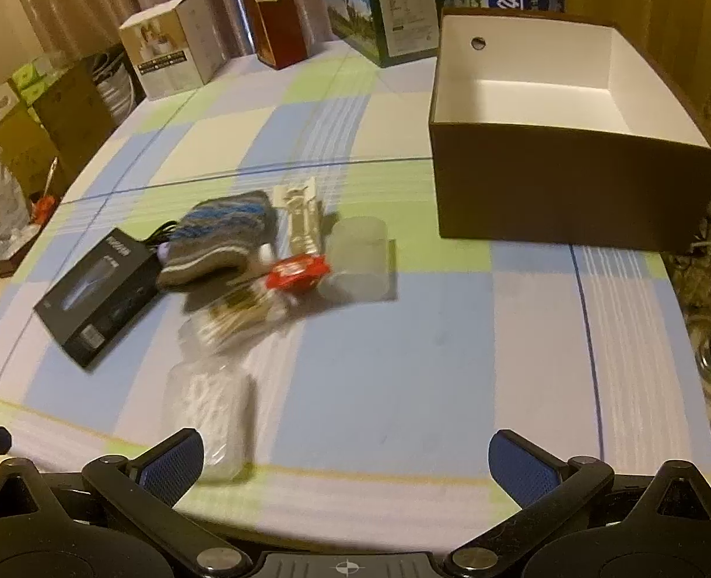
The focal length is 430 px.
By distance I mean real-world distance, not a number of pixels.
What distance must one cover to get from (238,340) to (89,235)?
336 millimetres

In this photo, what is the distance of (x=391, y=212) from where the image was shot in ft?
1.381

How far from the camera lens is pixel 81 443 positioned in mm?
302

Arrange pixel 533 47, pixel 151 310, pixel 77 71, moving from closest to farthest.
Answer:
pixel 151 310 < pixel 533 47 < pixel 77 71

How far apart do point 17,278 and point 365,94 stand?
0.574 meters

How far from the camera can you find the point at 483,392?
281mm

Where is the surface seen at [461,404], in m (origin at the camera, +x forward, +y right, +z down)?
(0.279, 0.071, 0.076)

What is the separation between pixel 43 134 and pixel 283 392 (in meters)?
1.295

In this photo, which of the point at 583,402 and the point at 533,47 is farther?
the point at 533,47

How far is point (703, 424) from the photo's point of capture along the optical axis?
0.225 meters

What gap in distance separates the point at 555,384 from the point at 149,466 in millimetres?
264

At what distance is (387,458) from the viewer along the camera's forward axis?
0.264 m

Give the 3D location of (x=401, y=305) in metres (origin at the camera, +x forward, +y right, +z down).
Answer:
(0.343, 0.036, 0.013)

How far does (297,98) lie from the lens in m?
0.632

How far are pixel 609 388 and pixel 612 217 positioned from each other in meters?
0.145

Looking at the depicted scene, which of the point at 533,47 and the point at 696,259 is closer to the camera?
the point at 533,47

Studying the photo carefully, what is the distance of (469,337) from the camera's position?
313 mm

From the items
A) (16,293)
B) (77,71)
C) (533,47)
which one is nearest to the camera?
(16,293)

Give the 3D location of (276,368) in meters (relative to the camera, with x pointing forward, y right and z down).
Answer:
(0.324, -0.060, 0.060)

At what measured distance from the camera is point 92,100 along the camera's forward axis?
128.8cm

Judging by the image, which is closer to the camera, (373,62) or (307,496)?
(307,496)

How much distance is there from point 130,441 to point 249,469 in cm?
11.1

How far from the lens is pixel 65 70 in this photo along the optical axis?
115.2cm
